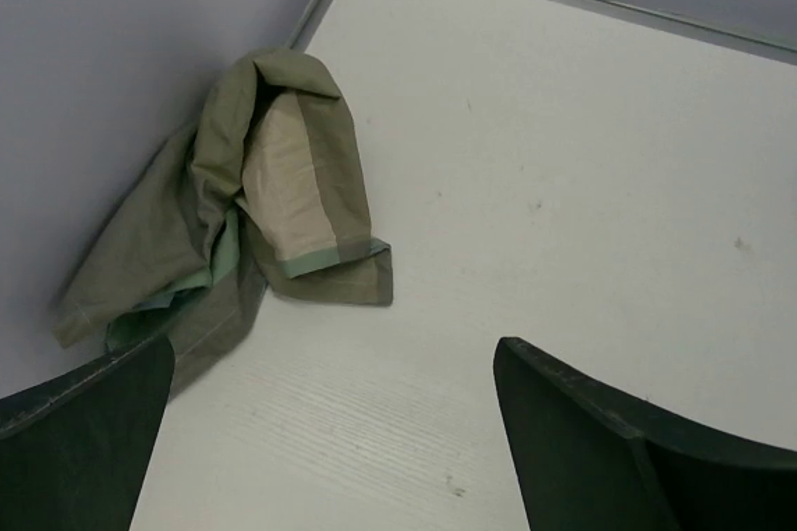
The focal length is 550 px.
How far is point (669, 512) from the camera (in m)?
0.067
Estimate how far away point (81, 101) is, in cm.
36.2
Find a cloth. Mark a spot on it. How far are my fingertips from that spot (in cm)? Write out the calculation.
Where the fingertips would meet: pixel (333, 345), depth ~ 14.9 cm
Cloth: pixel (250, 201), depth ~ 44.0 cm
Forward = object depth - fingertip depth = 44.0 - 14.9 = 29.1 cm
Right of the fingertips ~ -7.8 cm
Down from the fingertips ~ -8.3 cm
Distance = sqrt(forward**2 + right**2 + down**2) = sqrt(29.1**2 + (-7.8)**2 + (-8.3)**2) = 31.2 cm
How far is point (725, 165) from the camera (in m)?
0.533
